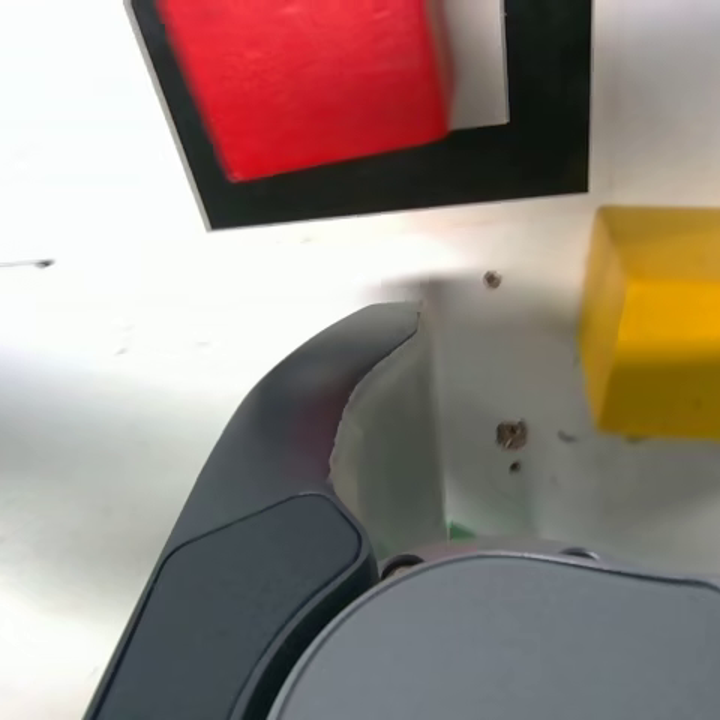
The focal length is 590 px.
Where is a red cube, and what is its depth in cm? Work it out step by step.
Pixel: (300, 83)
Edge pixels: (191, 90), (450, 90)
Size in pixels = 450 - 191 = 259 px
Actual size ~ 4.2 cm
Distance = focal length * actual size / size in pixels = 590 * 4.2 / 259 = 9.6 cm
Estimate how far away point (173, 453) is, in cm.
20.6
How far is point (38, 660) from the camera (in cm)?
31.1
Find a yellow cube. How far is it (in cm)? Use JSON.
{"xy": [714, 314], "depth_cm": 10.9}
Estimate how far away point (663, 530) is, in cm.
20.6
